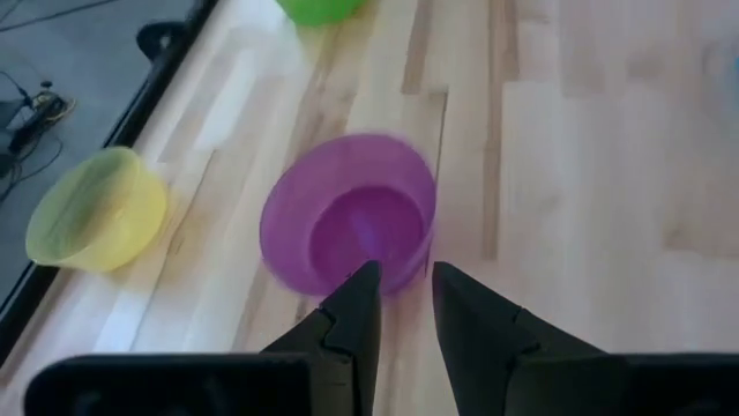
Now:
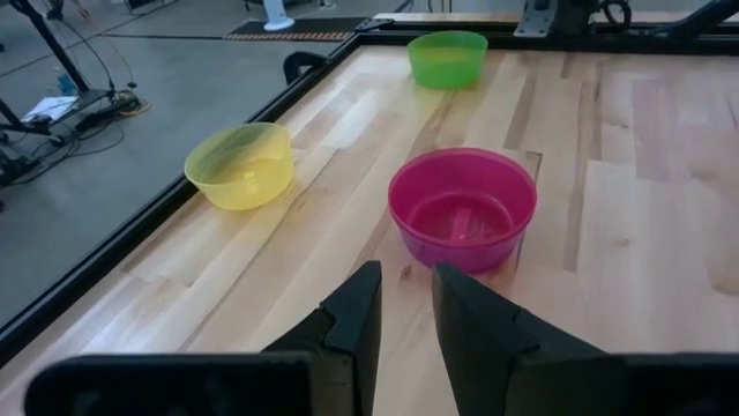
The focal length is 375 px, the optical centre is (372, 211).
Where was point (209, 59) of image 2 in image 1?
[118, 27]
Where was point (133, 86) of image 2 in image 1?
[48, 85]
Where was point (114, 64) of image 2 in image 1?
[14, 66]
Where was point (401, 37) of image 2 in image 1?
out of view
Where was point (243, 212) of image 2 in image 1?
[121, 268]
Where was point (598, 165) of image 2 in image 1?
[516, 88]
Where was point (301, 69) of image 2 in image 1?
[163, 43]
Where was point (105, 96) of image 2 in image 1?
[24, 106]
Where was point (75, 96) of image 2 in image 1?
out of view
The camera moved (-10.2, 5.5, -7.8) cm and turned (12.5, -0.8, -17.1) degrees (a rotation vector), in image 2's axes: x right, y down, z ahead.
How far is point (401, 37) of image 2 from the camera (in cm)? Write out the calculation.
In image 1: out of view, so can't triangulate
Depth by eye ≈ 69.8 cm
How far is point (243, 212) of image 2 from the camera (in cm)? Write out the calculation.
In image 1: (121, 268)
Lens distortion: small
With the camera's turn undone = (121, 268) rotated by (-12.5, 0.8, 17.1) degrees = (102, 274)
Parallax in x = 102 - 243 = -141 px
Pixels from centre = 102 - 372 = -270 px
Depth = (focal length × move right - pixels from centre × move ahead) / parallax = (375 × (-10.2) - (-270) × (-7.8)) / (-141) = (-3825 - 2106) / (-141) = -5931 / (-141) = 42.1 cm
